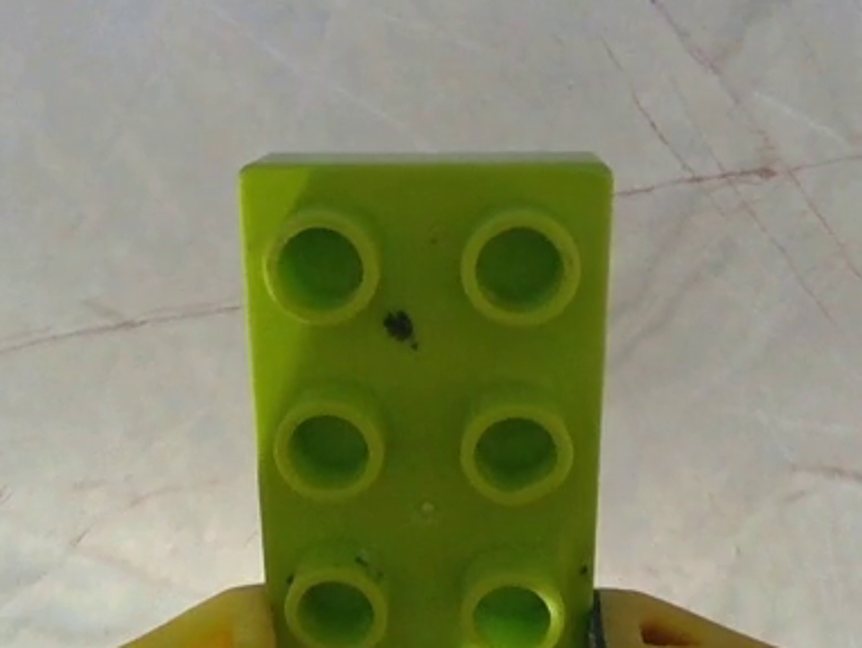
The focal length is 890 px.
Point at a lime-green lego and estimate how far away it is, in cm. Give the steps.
Location: (429, 296)
Opposite edges: (260, 478), (596, 478)
Span in pixels = 596 - 260 = 336 px
Physical span ≈ 3.1 cm
Depth = focal length * physical span / span in pixels = 890 * 3.1 / 336 = 8.2 cm
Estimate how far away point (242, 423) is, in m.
0.138
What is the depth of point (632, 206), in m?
0.125
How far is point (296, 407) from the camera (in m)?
0.077
